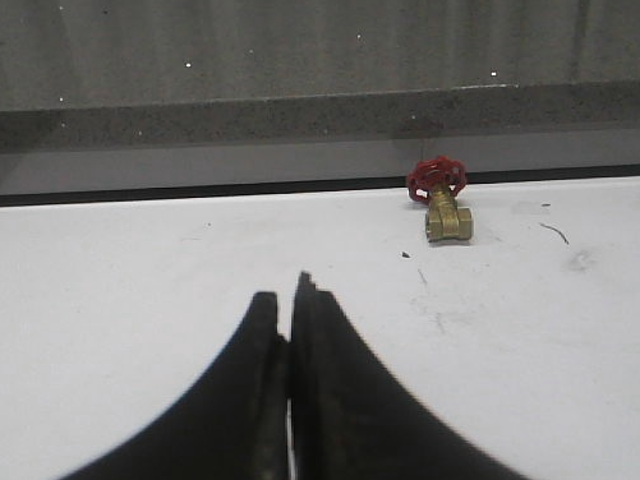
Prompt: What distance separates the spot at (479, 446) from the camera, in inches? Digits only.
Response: 13.5

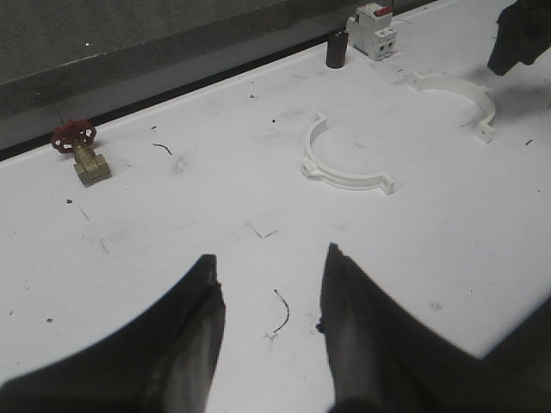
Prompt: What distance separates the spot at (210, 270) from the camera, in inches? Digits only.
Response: 4.3

